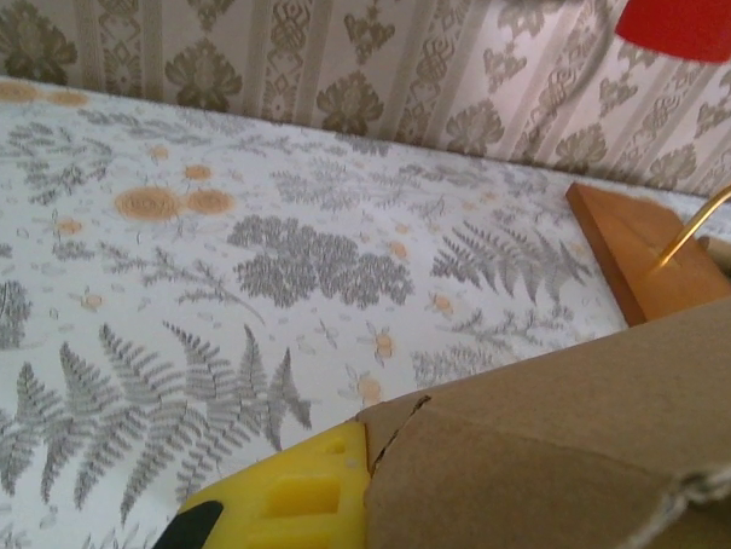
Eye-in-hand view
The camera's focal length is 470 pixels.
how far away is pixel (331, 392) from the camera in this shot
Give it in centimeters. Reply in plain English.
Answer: 25.0 centimetres or so.
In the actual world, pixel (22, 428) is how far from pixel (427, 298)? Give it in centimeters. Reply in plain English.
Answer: Roughly 23.3 centimetres in a straight line.
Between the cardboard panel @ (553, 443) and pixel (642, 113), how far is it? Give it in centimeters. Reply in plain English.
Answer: Looks like 60.2 centimetres.
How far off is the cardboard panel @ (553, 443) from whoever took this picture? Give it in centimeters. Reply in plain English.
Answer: The depth is 4.8 centimetres.
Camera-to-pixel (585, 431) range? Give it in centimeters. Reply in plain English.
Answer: The camera is 4.8 centimetres from pixel (585, 431).
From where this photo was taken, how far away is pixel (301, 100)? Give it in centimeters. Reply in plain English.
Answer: Around 46.5 centimetres.
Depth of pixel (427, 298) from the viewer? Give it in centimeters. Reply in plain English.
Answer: That's 32.6 centimetres.
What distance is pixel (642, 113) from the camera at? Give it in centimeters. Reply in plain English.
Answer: Looks like 53.2 centimetres.
